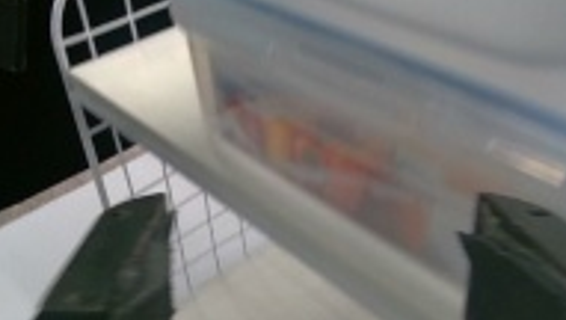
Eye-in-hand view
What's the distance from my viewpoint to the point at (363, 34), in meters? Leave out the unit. 0.175
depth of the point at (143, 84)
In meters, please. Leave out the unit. 0.302
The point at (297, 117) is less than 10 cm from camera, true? No.
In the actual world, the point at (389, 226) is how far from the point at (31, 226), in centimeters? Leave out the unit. 42.8
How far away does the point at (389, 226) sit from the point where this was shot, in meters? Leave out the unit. 0.189
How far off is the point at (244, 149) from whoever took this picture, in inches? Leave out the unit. 9.3
